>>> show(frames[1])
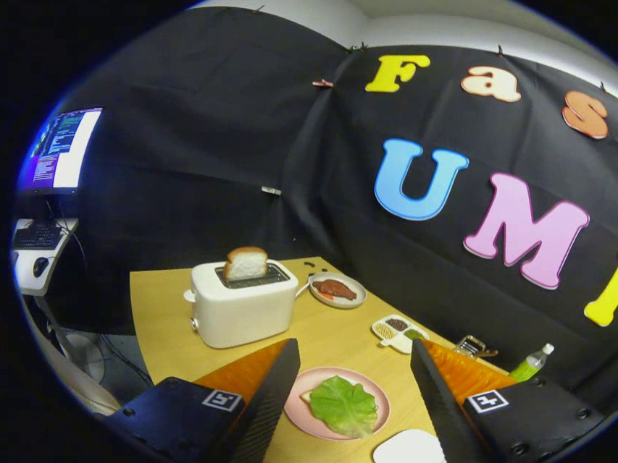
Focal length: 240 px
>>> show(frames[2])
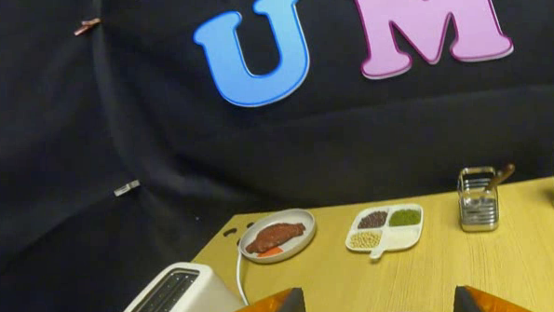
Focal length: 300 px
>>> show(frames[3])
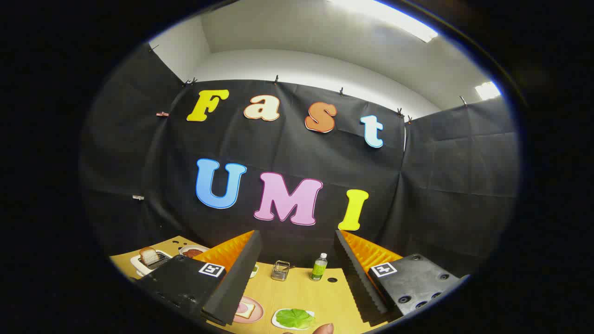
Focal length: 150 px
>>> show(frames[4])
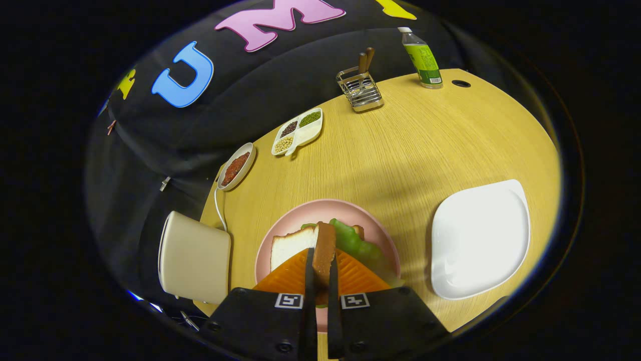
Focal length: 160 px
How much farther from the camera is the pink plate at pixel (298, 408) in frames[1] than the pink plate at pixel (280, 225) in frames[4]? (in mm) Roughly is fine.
61
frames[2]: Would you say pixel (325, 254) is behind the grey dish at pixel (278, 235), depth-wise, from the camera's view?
Nope
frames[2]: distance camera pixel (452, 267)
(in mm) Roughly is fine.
404
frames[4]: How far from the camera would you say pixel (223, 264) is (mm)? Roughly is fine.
254
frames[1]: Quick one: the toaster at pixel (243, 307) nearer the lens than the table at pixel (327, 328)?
Yep
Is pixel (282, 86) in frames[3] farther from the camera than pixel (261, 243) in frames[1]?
Nope
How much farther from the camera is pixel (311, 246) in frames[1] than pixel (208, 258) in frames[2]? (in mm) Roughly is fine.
374
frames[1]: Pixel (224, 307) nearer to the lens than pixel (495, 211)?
Yep
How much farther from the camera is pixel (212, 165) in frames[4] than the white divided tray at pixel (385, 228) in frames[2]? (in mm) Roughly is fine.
160
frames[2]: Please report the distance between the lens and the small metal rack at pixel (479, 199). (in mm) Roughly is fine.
476
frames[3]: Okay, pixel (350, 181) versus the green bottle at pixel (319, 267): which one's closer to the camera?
green bottle at pixel (319, 267)
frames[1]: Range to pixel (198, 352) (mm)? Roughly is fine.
403
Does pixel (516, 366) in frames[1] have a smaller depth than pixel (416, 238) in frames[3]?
Yep
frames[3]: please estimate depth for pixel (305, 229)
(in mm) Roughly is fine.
808
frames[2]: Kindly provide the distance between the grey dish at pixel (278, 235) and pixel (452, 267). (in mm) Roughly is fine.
417
